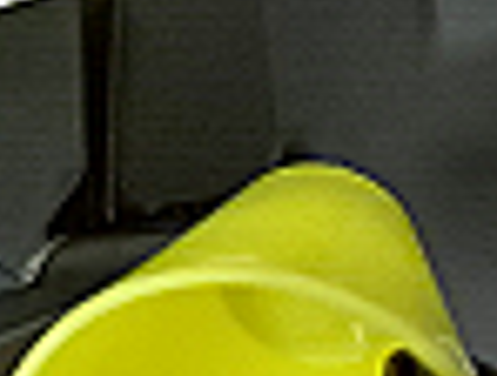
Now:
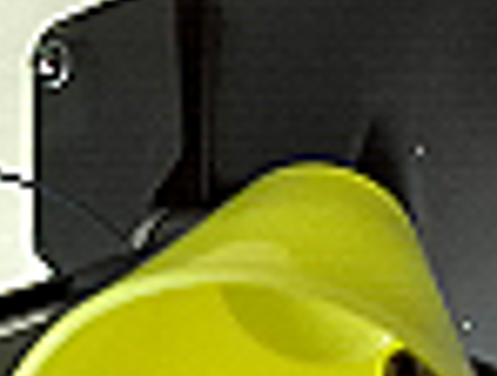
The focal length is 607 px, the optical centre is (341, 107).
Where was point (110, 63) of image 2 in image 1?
[4, 75]
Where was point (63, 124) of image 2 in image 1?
out of view
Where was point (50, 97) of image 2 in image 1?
out of view
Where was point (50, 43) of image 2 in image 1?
out of view
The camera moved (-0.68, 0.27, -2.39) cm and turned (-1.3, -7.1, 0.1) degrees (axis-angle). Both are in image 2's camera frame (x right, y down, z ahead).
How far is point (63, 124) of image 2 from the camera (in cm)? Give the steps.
Match in image 1: out of view, so can't triangulate
Depth ≈ 67.8 cm
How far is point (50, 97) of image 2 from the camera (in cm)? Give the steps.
Match in image 1: out of view, so can't triangulate
Depth ≈ 69.2 cm
